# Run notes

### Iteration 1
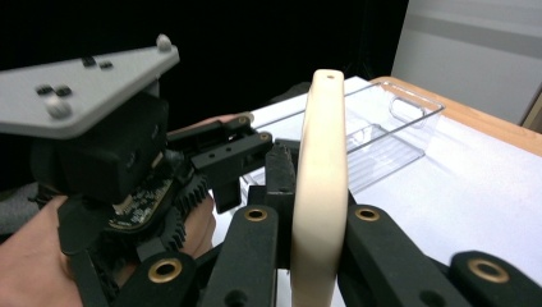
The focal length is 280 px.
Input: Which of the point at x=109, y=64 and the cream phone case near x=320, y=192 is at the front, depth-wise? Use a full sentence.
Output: Depth-wise, of the point at x=109, y=64 and the cream phone case near x=320, y=192, the nearer is the cream phone case near x=320, y=192.

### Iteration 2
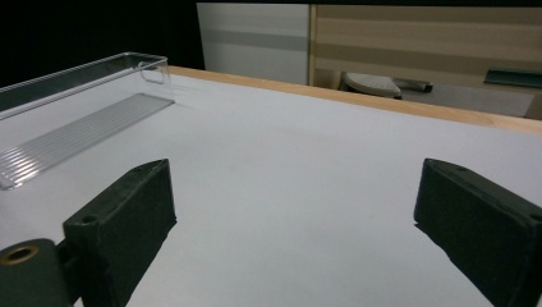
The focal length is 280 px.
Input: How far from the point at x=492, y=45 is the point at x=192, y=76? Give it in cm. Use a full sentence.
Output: Measured in 3D, the distance from the point at x=192, y=76 to the point at x=492, y=45 is 123.7 centimetres.
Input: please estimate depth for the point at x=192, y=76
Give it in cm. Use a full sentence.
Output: The point at x=192, y=76 lies at roughly 63.2 centimetres from the camera.
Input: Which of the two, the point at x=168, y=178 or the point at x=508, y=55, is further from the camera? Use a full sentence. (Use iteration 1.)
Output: As for the point at x=168, y=178 and the point at x=508, y=55, the farther away is the point at x=508, y=55.
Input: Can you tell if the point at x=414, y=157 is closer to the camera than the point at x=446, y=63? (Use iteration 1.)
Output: yes
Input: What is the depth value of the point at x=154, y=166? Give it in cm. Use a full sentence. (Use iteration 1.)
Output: From where the picture was taken, the point at x=154, y=166 is about 13.9 centimetres away.
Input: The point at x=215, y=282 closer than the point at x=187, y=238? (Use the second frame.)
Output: yes
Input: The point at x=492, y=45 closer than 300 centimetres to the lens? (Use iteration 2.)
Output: yes
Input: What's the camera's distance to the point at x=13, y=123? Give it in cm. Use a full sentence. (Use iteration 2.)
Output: Measured from the camera, the point at x=13, y=123 is 29.8 centimetres away.
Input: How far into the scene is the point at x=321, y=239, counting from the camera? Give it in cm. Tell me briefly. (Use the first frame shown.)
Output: The depth at the point at x=321, y=239 is 6.9 centimetres.
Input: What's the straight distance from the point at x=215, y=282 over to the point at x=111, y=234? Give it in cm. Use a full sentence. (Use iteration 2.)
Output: The estimated distance from the point at x=111, y=234 to the point at x=215, y=282 is 15.5 centimetres.
